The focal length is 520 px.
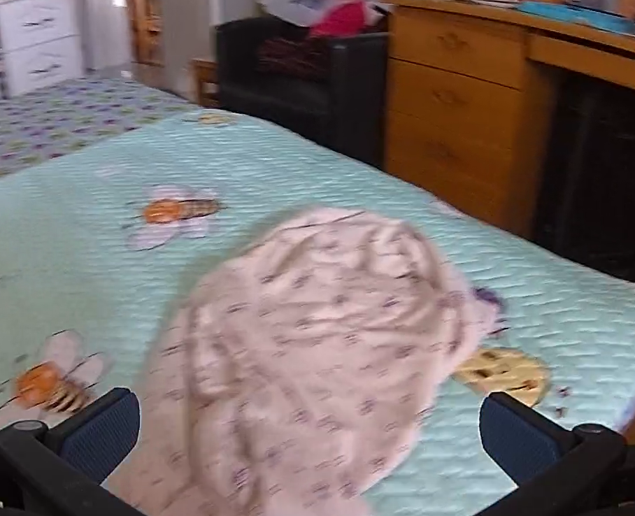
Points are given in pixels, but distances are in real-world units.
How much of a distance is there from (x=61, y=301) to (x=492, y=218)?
108.0 centimetres

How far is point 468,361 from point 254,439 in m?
0.192

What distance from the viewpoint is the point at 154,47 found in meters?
4.134

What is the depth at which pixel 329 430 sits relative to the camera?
0.328 meters

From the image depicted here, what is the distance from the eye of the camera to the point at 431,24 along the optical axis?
3.940ft

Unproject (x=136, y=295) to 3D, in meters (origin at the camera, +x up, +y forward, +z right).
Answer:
(-0.037, 0.512, -0.185)

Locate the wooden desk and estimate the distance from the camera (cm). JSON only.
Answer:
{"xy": [485, 95], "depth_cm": 117.0}

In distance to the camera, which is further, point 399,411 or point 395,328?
point 395,328

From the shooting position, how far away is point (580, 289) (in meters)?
0.488

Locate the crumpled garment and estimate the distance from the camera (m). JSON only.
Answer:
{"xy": [310, 347], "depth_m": 0.404}

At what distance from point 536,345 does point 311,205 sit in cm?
33.4

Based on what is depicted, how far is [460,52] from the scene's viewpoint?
1174 mm

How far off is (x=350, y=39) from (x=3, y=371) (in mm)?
1186

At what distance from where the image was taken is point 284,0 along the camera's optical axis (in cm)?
189.2

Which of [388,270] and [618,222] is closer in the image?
[388,270]

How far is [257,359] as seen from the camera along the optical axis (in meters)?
0.377

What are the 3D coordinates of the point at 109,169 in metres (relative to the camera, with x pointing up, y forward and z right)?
(0.147, 0.806, -0.342)

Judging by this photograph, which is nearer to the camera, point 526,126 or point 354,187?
point 354,187

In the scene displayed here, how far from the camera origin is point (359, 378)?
379 mm
